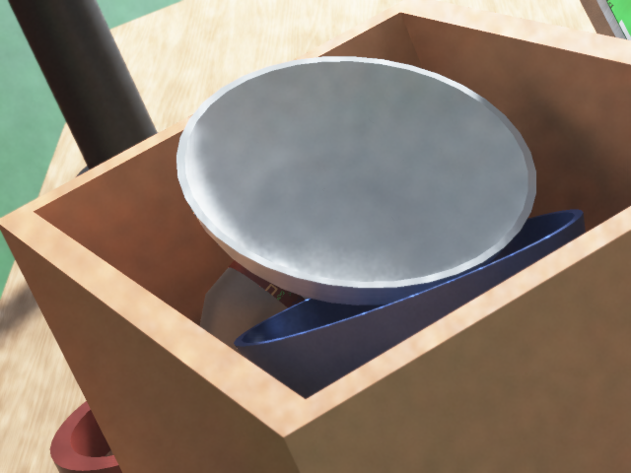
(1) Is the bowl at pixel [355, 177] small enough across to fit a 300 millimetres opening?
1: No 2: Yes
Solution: 2: Yes
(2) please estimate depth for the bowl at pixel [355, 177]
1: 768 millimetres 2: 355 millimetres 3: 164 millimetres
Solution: 1: 768 millimetres
